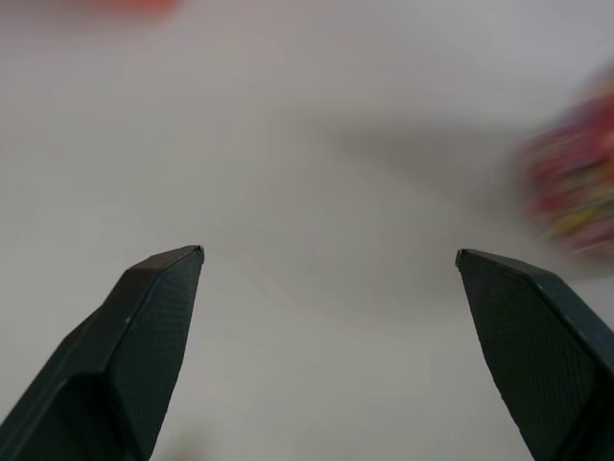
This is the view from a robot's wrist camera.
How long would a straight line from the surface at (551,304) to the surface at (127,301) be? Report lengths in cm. Roughly 7 centimetres.
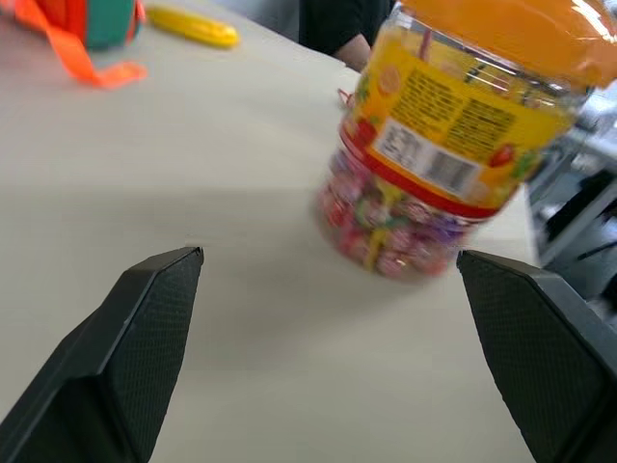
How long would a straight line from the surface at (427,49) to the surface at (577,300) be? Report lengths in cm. Roughly 18 centimetres.
